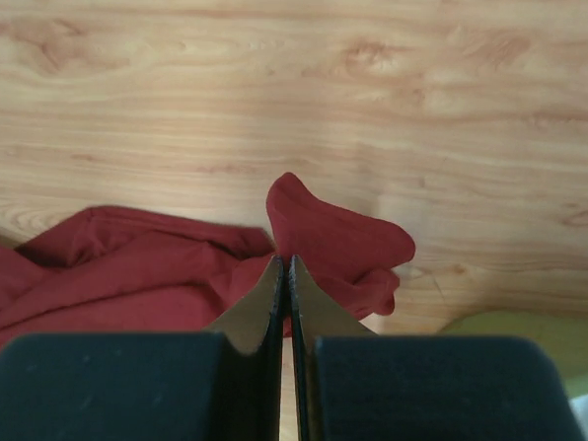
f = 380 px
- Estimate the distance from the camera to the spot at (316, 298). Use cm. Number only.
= 10.0
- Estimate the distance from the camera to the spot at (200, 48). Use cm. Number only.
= 35.5
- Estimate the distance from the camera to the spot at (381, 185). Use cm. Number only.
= 34.3
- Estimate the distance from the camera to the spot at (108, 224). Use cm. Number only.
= 37.1
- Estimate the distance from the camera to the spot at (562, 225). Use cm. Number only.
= 32.6
